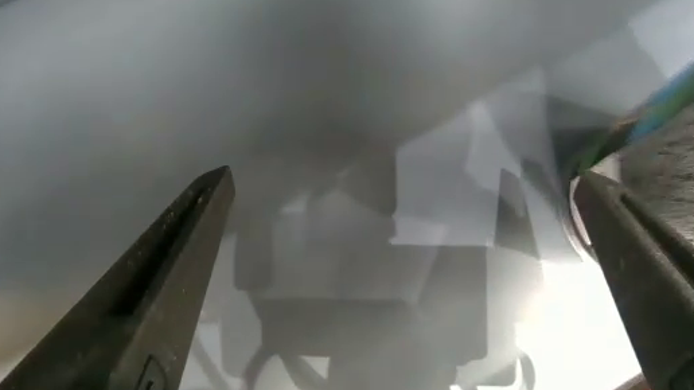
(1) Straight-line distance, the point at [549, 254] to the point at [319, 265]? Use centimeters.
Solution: 9 centimetres
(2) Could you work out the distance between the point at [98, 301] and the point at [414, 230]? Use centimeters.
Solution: 11 centimetres
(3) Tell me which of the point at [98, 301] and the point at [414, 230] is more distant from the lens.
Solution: the point at [414, 230]
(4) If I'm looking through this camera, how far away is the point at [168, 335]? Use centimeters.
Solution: 9 centimetres
